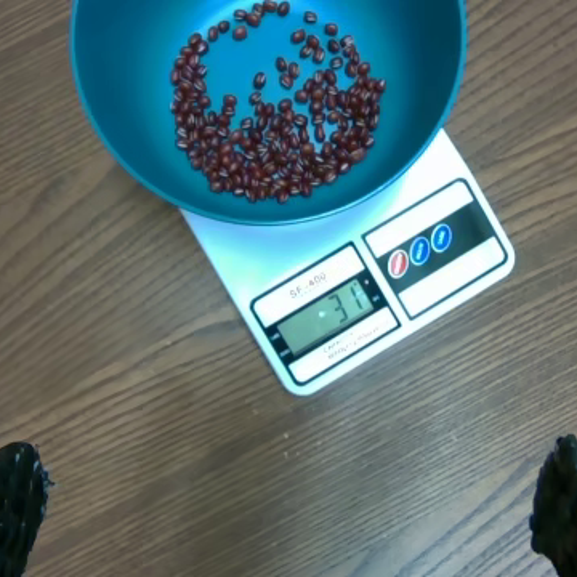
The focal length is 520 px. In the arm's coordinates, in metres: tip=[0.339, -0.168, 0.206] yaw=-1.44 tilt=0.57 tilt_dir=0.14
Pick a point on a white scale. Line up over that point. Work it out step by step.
White scale: at (345, 279)
Where the gripper would land: (296, 391)
Offset right in the picture ≈ 0.026 m
Offset up in the picture ≈ 0.062 m
Picture right, in the arm's axes = (cos(yaw), sin(yaw)) = (cos(-1.44), sin(-1.44)) = (0.130, -0.991)
Picture up, in the arm's axes = (-sin(yaw), cos(yaw)) = (0.991, 0.130)
Move = offset right · picture right + offset up · picture up = 0.026 · (0.130, -0.991) + 0.062 · (0.991, 0.130) = (0.065, -0.018) m
Goal = tip + move = (0.339, -0.168) + (0.065, -0.018) = (0.404, -0.186) m
Distance to move = √(0.065² + (-0.018)²) = 0.067 m
Already lined up (within 0.02 m)? 0.067 ≥ 0.02, so no
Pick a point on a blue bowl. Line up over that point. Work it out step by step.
Blue bowl: at (130, 34)
Where the gripper would land: (296, 391)
Offset right in the picture ≈ -0.082 m
Offset up in the picture ≈ 0.173 m
Picture right, in the arm's axes = (cos(yaw), sin(yaw)) = (cos(-1.44), sin(-1.44)) = (0.130, -0.991)
Picture up, in the arm's axes = (-sin(yaw), cos(yaw)) = (0.991, 0.130)
Move = offset right · picture right + offset up · picture up = -0.082 · (0.130, -0.991) + 0.173 · (0.991, 0.130) = (0.161, 0.104) m
Goal = tip + move = (0.339, -0.168) + (0.161, 0.104) = (0.500, -0.064) m
Distance to move = √(0.161² + 0.104²) = 0.192 m
Already lined up (within 0.02 m)? 0.192 ≥ 0.02, so no
